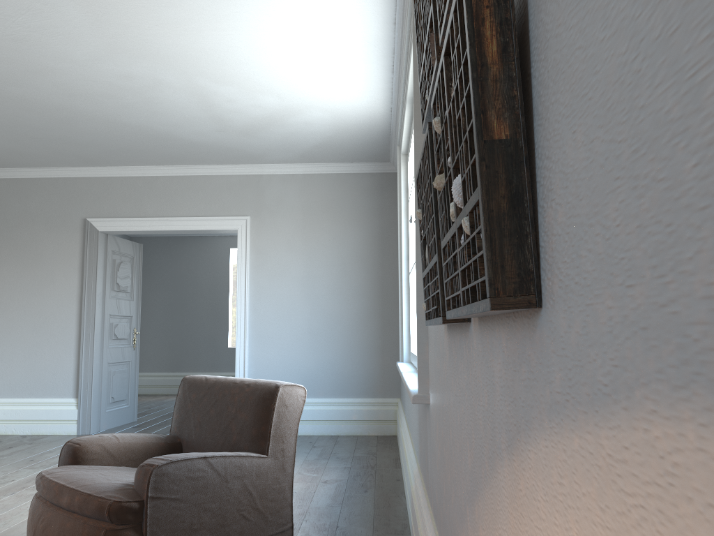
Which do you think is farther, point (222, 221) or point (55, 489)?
point (222, 221)

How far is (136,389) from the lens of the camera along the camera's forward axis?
23.5 feet

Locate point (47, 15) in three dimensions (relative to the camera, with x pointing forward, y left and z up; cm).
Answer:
(338, 170, 136)

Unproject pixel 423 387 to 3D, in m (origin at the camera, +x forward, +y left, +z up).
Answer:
(2.37, -0.25, -0.47)

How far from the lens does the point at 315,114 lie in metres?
4.95

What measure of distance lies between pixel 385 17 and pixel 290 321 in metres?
3.56

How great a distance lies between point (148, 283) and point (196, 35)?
7523 millimetres

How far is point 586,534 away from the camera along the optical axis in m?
0.54

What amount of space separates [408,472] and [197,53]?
2.80m

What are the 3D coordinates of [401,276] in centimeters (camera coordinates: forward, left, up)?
(495, -35, -10)

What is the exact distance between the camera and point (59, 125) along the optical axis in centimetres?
517

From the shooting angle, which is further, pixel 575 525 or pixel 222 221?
pixel 222 221

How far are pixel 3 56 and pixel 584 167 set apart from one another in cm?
430

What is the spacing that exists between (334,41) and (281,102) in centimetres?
108

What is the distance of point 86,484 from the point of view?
7.56ft

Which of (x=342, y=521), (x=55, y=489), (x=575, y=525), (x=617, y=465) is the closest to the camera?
(x=617, y=465)

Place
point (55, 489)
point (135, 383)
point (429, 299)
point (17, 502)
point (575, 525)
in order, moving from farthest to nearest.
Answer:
point (135, 383) → point (17, 502) → point (55, 489) → point (429, 299) → point (575, 525)

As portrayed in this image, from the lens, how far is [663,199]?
386 millimetres

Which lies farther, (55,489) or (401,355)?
(401,355)

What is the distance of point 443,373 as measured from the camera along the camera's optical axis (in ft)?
5.92

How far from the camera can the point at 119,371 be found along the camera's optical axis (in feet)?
22.2

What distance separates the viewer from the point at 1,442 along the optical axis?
5.77 metres

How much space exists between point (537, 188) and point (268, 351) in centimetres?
575
